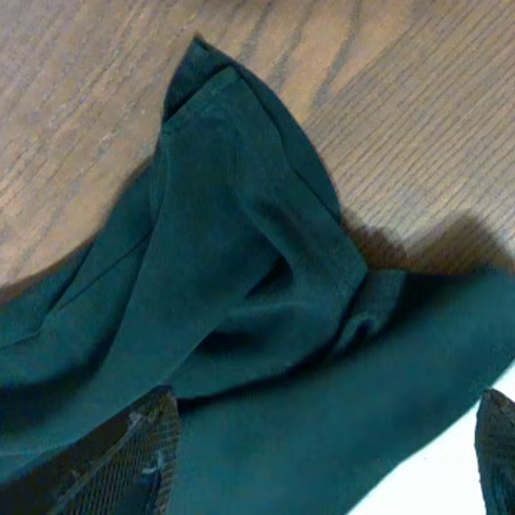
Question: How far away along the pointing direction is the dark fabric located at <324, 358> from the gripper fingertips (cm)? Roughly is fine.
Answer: approximately 13 cm

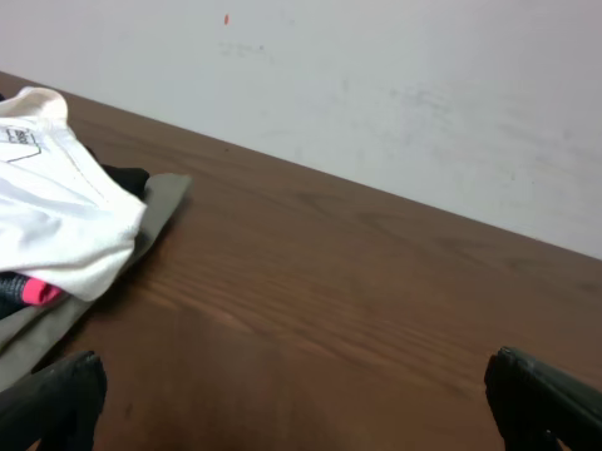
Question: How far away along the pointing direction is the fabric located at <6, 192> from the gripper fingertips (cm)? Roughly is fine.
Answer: approximately 16 cm

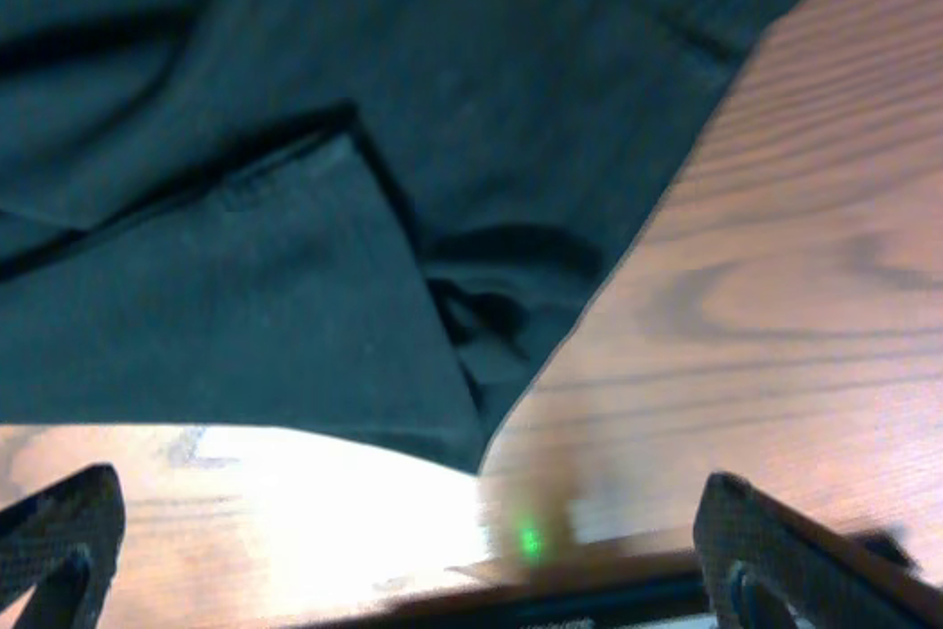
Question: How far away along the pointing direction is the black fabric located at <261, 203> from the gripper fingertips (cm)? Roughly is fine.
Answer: approximately 13 cm

